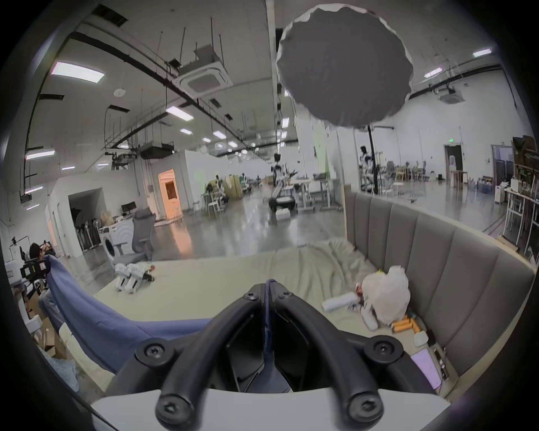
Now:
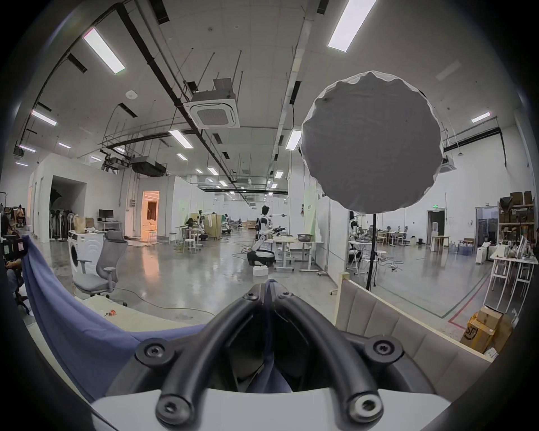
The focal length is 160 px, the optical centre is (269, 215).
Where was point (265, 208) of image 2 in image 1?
[277, 155]
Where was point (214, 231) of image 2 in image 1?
[234, 192]
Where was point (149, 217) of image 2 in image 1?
[170, 197]
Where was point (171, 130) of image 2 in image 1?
[168, 109]
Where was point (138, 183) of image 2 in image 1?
[151, 169]
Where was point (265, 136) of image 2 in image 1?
[262, 89]
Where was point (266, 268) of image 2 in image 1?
[288, 212]
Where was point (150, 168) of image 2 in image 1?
[158, 151]
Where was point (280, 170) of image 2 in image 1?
[286, 118]
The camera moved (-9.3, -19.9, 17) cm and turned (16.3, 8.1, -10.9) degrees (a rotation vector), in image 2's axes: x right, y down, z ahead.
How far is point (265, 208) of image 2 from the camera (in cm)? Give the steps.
In image 1: (277, 155)
Lens distortion: small
With the camera's turn undone = (277, 155) rotated by (-16.3, -8.1, 10.9) degrees = (261, 203)
Disparity in y = 203 - 208 = -5 px, too small to triangulate
Estimated depth ~ 417.0 cm
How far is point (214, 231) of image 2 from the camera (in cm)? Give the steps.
In image 1: (234, 192)
Lens distortion: small
With the camera's turn undone = (234, 192) rotated by (-16.3, -8.1, 10.9) degrees = (211, 229)
Disparity in x = 211 - 214 = -3 px, too small to triangulate
Estimated depth ~ 687.5 cm
